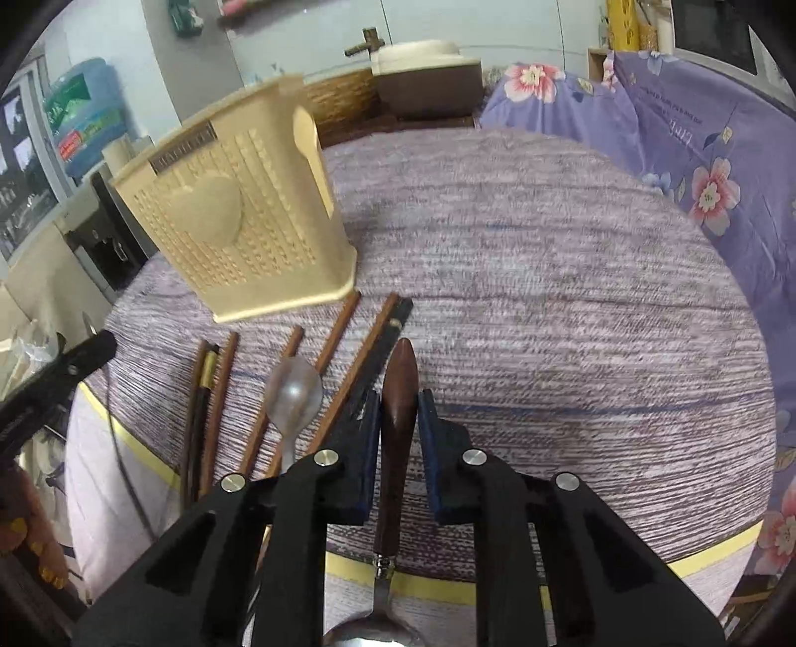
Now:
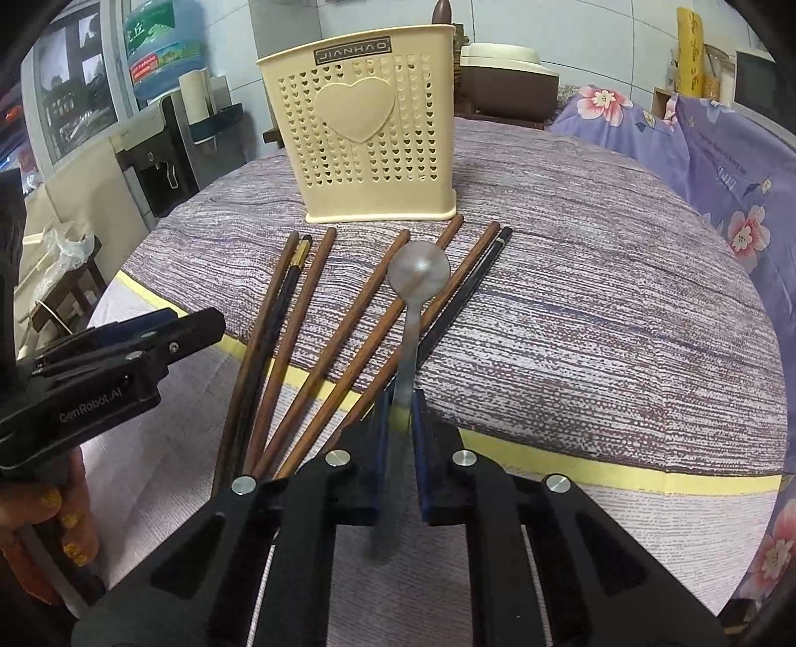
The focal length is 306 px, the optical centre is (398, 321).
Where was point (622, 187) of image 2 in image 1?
[559, 184]
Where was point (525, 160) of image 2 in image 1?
[443, 177]
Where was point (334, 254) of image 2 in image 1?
[237, 365]
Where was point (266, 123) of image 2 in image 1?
hidden
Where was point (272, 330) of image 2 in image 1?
[194, 462]
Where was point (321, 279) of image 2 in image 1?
[227, 400]
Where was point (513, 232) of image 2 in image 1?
[415, 300]
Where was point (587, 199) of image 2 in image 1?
[514, 218]
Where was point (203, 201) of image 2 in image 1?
[134, 297]
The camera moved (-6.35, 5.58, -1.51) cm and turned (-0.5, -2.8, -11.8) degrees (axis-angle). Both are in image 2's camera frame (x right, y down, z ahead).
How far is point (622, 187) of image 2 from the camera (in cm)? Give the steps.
Match in image 1: (559, 184)
Lens distortion: too large to triangulate
Depth by eye ≈ 27.0 cm
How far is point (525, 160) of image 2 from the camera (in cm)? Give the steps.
Match in image 1: (443, 177)
Lens distortion: too large to triangulate
Depth by eye ≈ 32.6 cm
